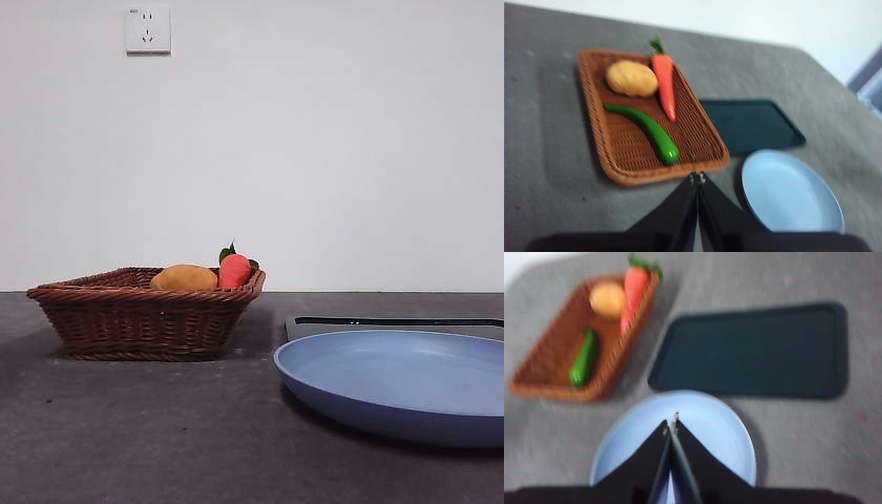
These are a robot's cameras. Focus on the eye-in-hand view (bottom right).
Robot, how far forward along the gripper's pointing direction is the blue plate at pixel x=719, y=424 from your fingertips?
8.9 inches
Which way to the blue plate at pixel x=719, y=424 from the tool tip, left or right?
right
